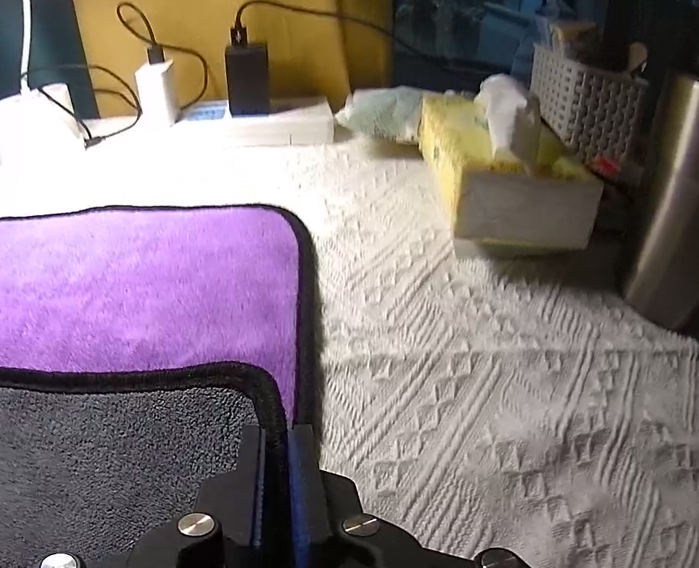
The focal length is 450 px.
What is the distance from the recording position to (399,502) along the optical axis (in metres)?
0.158

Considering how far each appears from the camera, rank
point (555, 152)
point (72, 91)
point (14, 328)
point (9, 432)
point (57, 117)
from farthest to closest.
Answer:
point (72, 91) > point (57, 117) > point (555, 152) > point (14, 328) > point (9, 432)

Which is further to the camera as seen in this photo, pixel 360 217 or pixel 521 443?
pixel 360 217

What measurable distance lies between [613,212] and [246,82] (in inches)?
13.20

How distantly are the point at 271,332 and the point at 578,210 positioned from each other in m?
0.191

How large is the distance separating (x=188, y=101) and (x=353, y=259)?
29.6cm

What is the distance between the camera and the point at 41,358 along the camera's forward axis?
0.185m

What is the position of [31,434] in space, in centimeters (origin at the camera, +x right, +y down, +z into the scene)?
(-13.1, 6.2, 14.4)

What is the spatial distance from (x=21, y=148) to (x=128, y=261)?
0.242 metres

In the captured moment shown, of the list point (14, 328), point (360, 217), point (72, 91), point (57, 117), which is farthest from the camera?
point (72, 91)

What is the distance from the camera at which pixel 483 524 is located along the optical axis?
0.151 m

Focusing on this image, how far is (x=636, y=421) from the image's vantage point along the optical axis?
188 mm

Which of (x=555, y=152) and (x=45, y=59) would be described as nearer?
(x=555, y=152)

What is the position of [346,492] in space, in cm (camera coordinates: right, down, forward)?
(0.1, 4.3, 8.7)

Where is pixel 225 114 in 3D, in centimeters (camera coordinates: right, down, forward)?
(-11.3, -16.6, 39.7)

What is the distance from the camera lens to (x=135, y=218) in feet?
0.938

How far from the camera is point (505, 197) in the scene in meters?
0.239

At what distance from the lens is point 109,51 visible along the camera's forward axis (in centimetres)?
38.4

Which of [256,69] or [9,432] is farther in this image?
[256,69]

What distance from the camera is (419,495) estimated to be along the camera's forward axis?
161 millimetres

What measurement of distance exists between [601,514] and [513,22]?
98.76 inches

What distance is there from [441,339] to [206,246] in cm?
15.0

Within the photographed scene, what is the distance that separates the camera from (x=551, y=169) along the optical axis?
0.231 m
